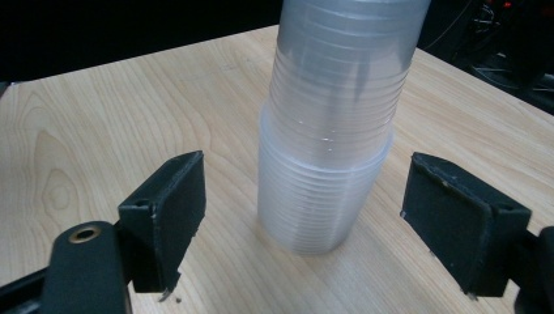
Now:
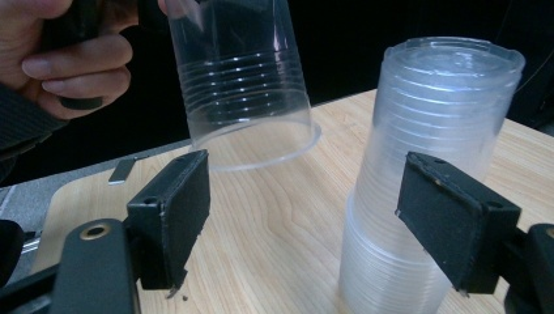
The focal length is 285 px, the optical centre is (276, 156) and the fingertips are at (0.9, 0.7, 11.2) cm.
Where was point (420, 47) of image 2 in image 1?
out of view
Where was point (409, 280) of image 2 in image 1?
[328, 193]
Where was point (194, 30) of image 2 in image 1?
out of view
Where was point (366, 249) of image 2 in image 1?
[283, 164]
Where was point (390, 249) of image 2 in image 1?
[308, 160]
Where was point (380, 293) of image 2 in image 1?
[298, 211]
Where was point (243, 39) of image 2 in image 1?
out of view
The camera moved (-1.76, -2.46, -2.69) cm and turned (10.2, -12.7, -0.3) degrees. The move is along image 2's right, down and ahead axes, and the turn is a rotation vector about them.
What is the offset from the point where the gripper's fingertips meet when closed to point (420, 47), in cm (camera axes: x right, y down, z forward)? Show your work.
Same point in image 1: out of view, so can't triangulate
Depth by eye ~ 12.4 cm
Right of the camera = (x - centre x) * depth / focal length = (420 - 276) * 12.4 / 285 = 6.3 cm
Down from the camera = (y - centre y) * depth / focal length = (47 - 156) * 12.4 / 285 = -4.7 cm
From the fingertips = (right, down, depth) - fingertips = (6.3, -4.7, 12.4) - (0.9, 0.7, 11.2) = (5.4, -5.4, 1.2) cm
Between the fingers? no
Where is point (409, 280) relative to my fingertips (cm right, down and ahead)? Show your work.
Same point in image 1: (328, 193)
Lens distortion: small
With the camera's turn undone = (328, 193) rotated by (-10.2, 12.7, 0.3) degrees = (401, 252)
Disparity in y = 252 - 280 = -28 px
Pixels from centre = 252 - 156 = 96 px
Depth = (focal length * move down - pixels from centre * move ahead) / disparity = (285 * (-2.46) - 96 * (-2.69)) / (-28) = (-701.1 - (-258.24)) / (-28) = -442.86 / (-28) = 15.8 cm
Right of the camera = (x - centre x) * depth / focal length = (409 - 276) * 15.8 / 285 = 7.4 cm
Down from the camera = (y - centre y) * depth / focal length = (280 - 156) * 15.8 / 285 = 6.9 cm
From the fingertips = (right, down, depth) - fingertips = (7.4, 6.9, 15.8) - (0.9, 0.7, 11.2) = (6.5, 6.2, 4.6) cm
Between the fingers? no
